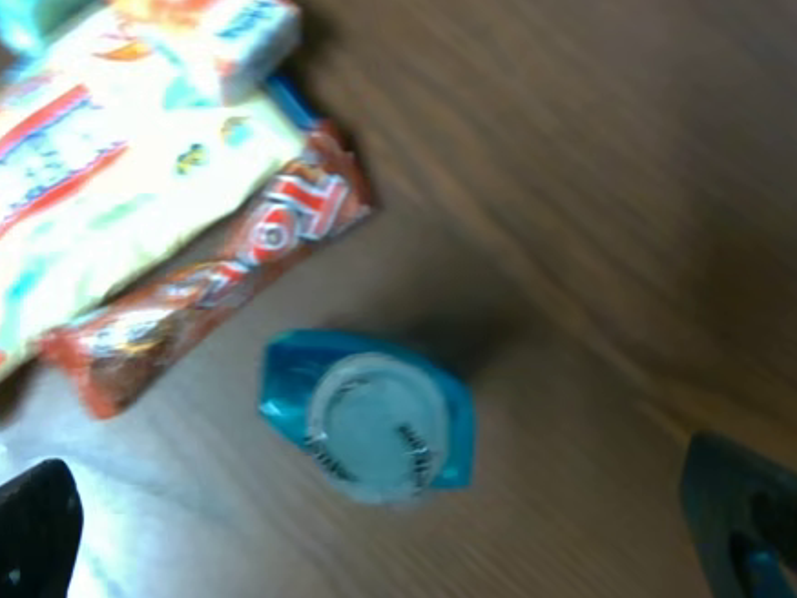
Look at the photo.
Compute the distance between the fingertips and the packet located at (112, 350). Answer in centimetres. -> 20.7cm
